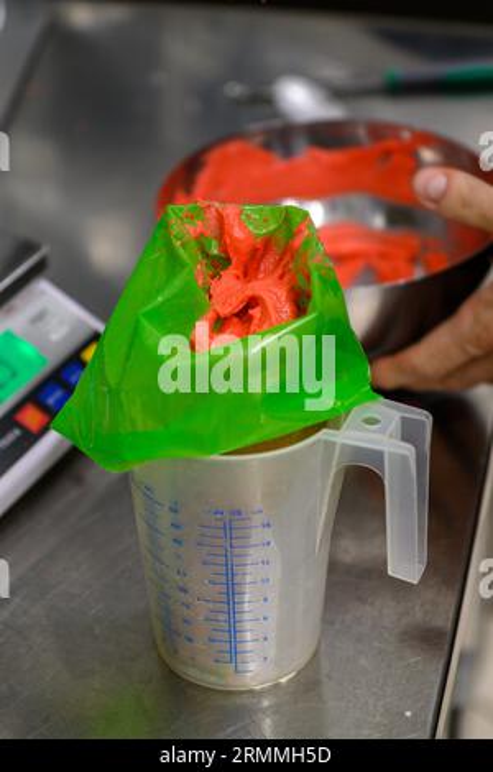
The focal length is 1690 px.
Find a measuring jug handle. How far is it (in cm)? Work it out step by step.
Pixel: (398, 472)
Endpoints: (377, 403), (418, 580)
Size in the image = √((418 − 377)² + (580 − 403)²) = 182 px
Actual size ≈ 10.1 cm
Distance from the camera = focal length × actual size / size in the image = 1690 × 10.1 / 182 = 93.8 cm
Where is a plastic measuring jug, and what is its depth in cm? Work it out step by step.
Pixel: (270, 542)
Endpoints: (155, 631), (428, 418)
Size in the image = √((428 − 155)² + (631 − 418)²) = 346 px
Actual size ≈ 19.4 cm
Distance from the camera = focal length × actual size / size in the image = 1690 × 19.4 / 346 = 94.8 cm
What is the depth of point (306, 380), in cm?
86.9
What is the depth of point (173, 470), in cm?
90.3
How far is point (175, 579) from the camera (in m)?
0.959
